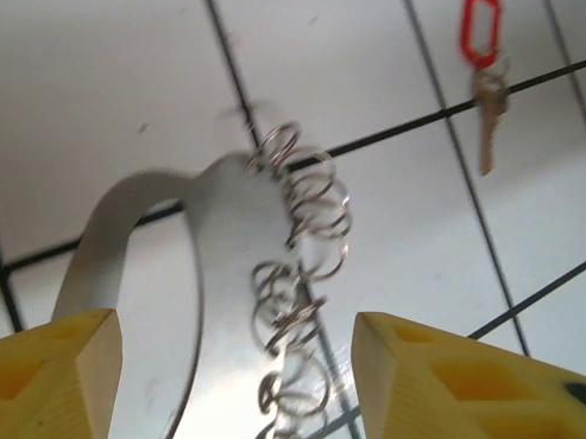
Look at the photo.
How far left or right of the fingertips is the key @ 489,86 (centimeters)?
right: 12.8 centimeters
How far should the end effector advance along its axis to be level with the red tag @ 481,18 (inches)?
about 7.1 inches
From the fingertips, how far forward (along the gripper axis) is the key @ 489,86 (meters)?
about 0.160 meters
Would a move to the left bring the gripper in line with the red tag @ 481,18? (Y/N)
N
